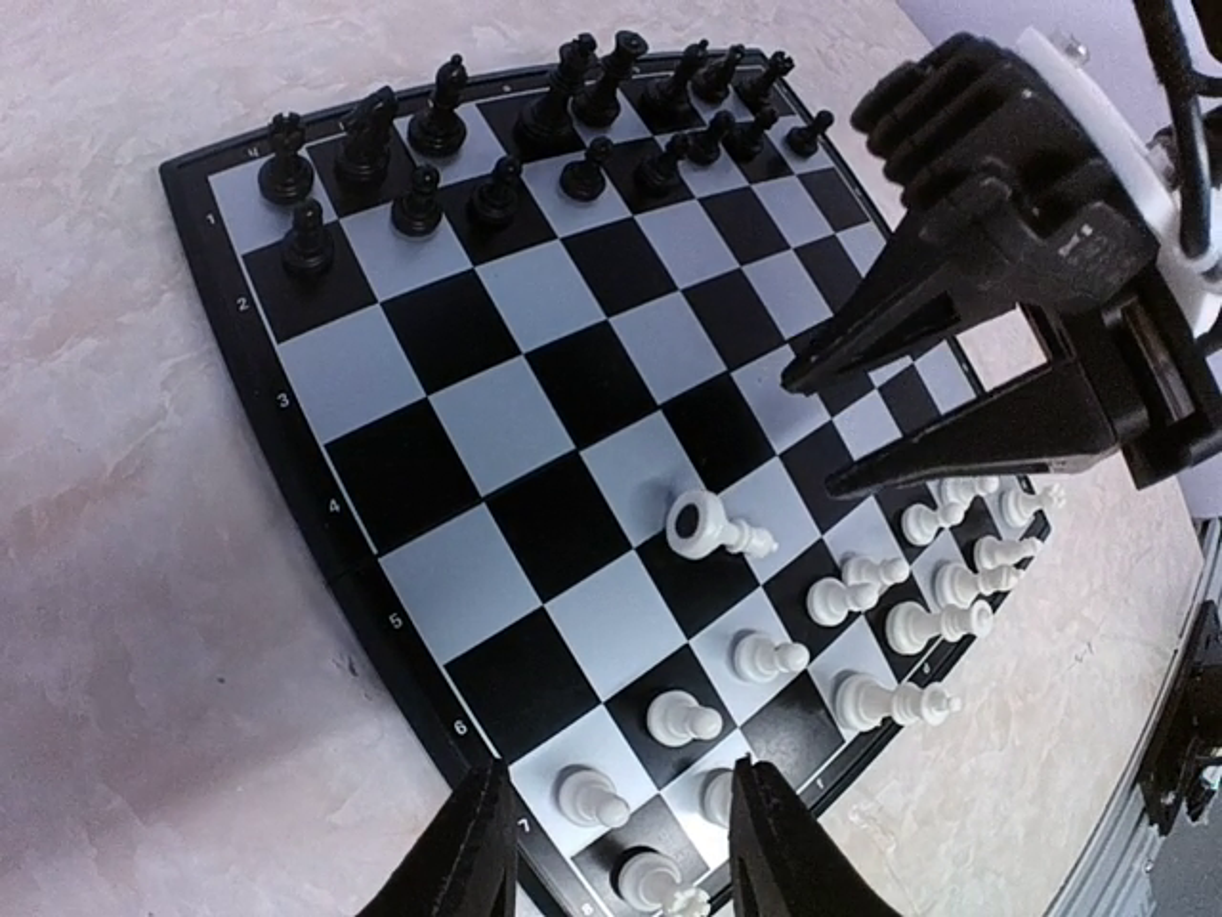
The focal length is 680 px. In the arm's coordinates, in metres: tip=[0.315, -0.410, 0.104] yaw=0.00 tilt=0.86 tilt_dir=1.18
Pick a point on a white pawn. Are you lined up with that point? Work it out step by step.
White pawn: at (676, 721)
Going straight down, the gripper lands at: (499, 747)
Error right in the image ≈ 0.045 m
Error up in the image ≈ 0.006 m
Image right, in the arm's axes = (cos(yaw), sin(yaw)) = (cos(0.00), sin(0.00)) = (1.000, 0.000)
Image up, in the arm's axes = (-sin(yaw), cos(yaw)) = (0.000, 1.000)
Move = error right × image right + error up × image up = 0.045 × (1.000, 0.000) + 0.006 × (0.000, 1.000) = (0.045, 0.006) m
New position = tip + move = (0.315, -0.410) + (0.045, 0.006) = (0.360, -0.404) m
Distance to move = √(0.045² + 0.006²) = 0.045 m
Lined up (within 0.02 m)? 0.045 ≥ 0.02, so no
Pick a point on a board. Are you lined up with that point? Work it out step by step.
Board: at (485, 411)
Going straight down, the gripper lands at: (499, 747)
Error right in the image ≈ -0.006 m
Error up in the image ≈ 0.091 m
Image right, in the arm's axes = (cos(yaw), sin(yaw)) = (cos(0.00), sin(0.00)) = (1.000, 0.000)
Image up, in the arm's axes = (-sin(yaw), cos(yaw)) = (0.000, 1.000)
Move = error right × image right + error up × image up = -0.006 × (1.000, 0.000) + 0.091 × (0.000, 1.000) = (-0.006, 0.091) m
New position = tip + move = (0.315, -0.410) + (-0.006, 0.091) = (0.309, -0.319) m
Distance to move = √((-0.006)² + 0.091²) = 0.091 m
Lined up (within 0.02 m)? 0.091 ≥ 0.02, so no
